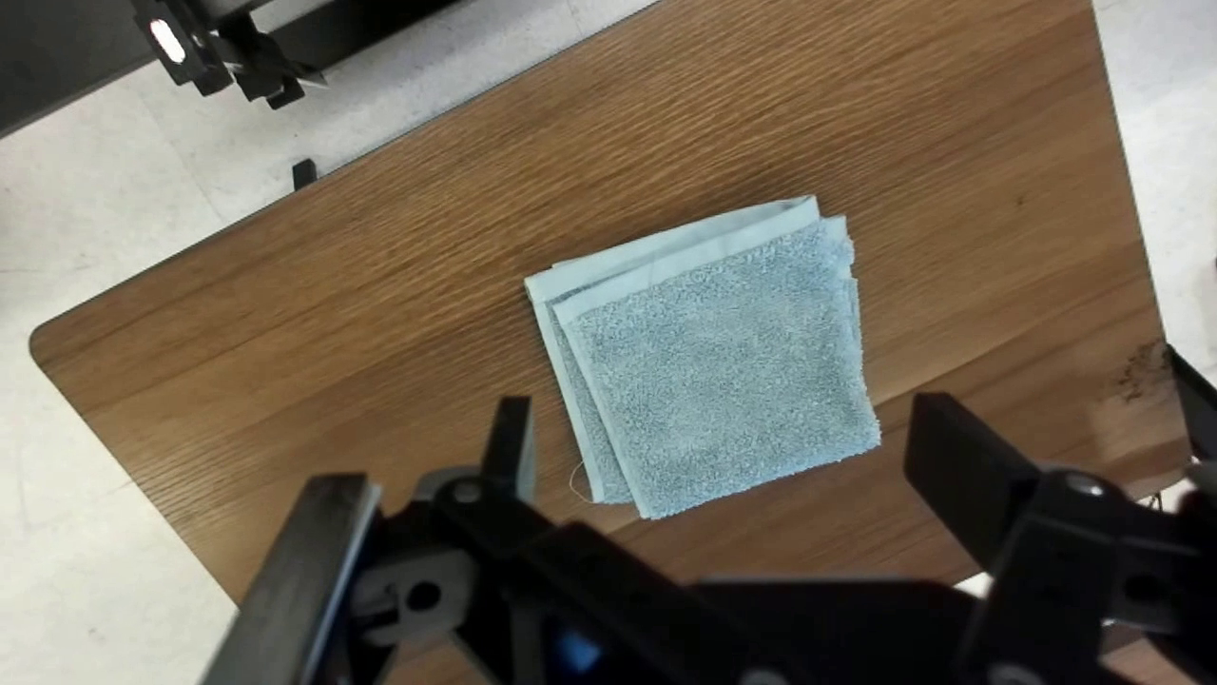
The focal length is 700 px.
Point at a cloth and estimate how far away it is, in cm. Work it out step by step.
Position in the image: (731, 370)
Edge pixels: (566, 405), (860, 310)
Apparent size = √((860 - 566)² + (405 - 310)²) = 309 px
Real size ≈ 18.8 cm
Depth = focal length × real size / apparent size = 700 × 18.8 / 309 = 42.6 cm
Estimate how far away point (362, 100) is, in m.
1.002
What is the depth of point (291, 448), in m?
0.436
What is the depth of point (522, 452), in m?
0.133
